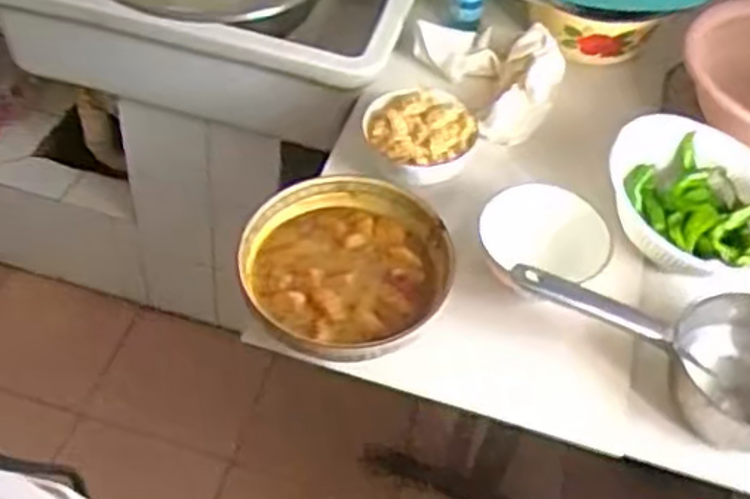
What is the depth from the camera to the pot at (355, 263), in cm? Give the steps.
Edge pixels: (236, 267), (455, 267)
True span across the view ~ 22.7 cm
Apparent span = 455 - 236 = 219 px
Focal length ~ 880 px
Distance from the camera = focal length * true span / apparent span = 880 * 22.7 / 219 = 91.2 cm
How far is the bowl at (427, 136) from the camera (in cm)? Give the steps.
Edge pixels: (363, 137), (479, 137)
True span across the view ~ 13.6 cm
Apparent span = 479 - 363 = 116 px
Distance from the camera = focal length * true span / apparent span = 880 * 13.6 / 116 = 103.2 cm
